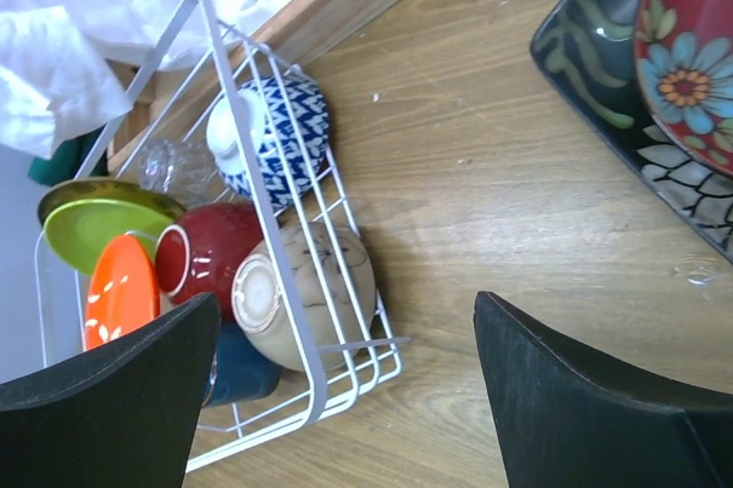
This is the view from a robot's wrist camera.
Checking: how far is the red patterned plate at [693, 16] from my camera right now? Report lengths in meters. Use a full sentence. Answer: The distance from the camera to the red patterned plate at [693, 16] is 0.215 meters.
how much to nudge the hand left or right for the red patterned plate at [693, 16]
Report lengths in meters. Use a full sentence. Answer: The horizontal offset in the image from the tool tip to the red patterned plate at [693, 16] is 0.158 meters to the right.
Which direction, left or right, aligns the end effector with the green plate at [82, 225]? Use a full sentence. Answer: With the gripper as reference, the green plate at [82, 225] sits to the left.
fingertips to the green plate at [82, 225], forward component along the tool axis only? Report lengths in meters. Use a full sentence. Answer: Along the gripper's pointing direction, the green plate at [82, 225] lies ahead of the fingertips by 0.233 meters.
